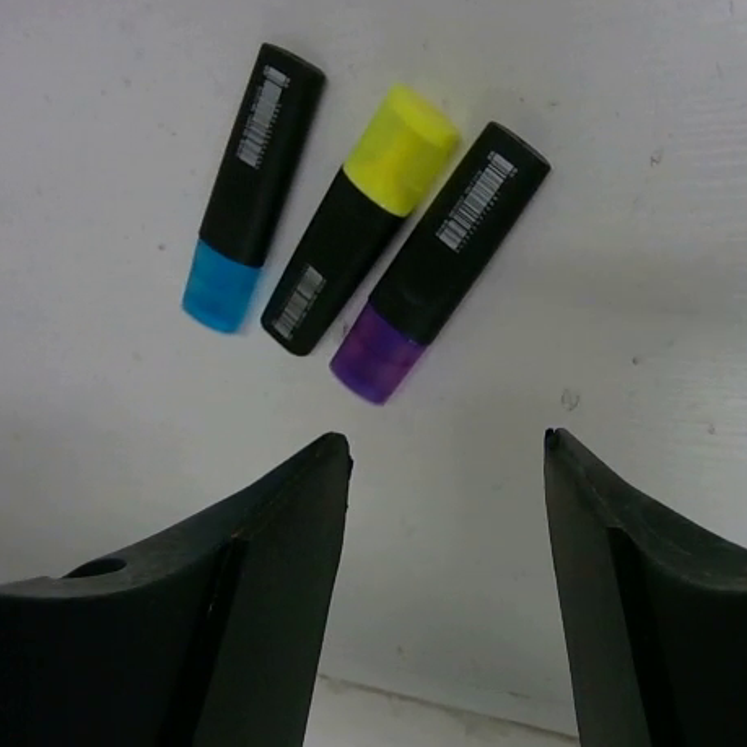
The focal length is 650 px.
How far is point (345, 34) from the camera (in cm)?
20.6
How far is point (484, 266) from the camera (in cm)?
21.0
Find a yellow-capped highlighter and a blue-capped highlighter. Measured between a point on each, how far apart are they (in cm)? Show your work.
Yellow-capped highlighter: at (409, 140), depth ≈ 19.6 cm
Blue-capped highlighter: at (282, 95), depth ≈ 20.7 cm
Offset in the image plane ≈ 4.6 cm
Depth offset = 20.7 - 19.6 = 1.1 cm
Straight-line distance = √(offset in the image plane² + depth offset²) = √(4.6² + 1.1²) = 4.7 cm
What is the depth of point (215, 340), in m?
0.27
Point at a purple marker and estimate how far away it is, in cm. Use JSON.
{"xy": [474, 210], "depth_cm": 19.8}
